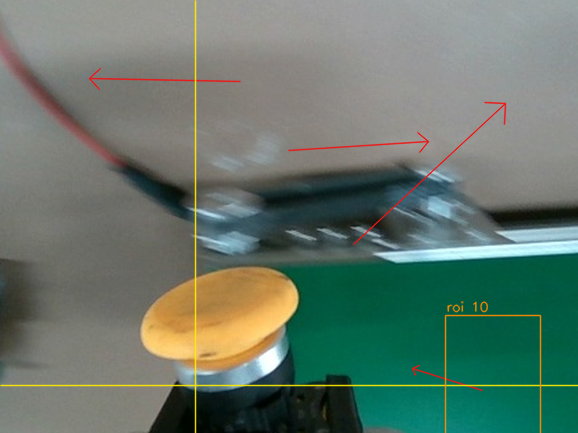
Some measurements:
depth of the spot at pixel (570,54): 26.0 cm.
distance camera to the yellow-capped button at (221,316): 13.0 cm.
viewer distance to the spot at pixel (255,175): 28.6 cm.
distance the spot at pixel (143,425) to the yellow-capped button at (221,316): 26.6 cm.
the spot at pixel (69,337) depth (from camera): 33.0 cm.
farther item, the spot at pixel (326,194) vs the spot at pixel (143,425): The spot at pixel (143,425).
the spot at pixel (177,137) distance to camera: 27.9 cm.
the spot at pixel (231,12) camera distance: 25.5 cm.
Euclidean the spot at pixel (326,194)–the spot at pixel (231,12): 10.1 cm.
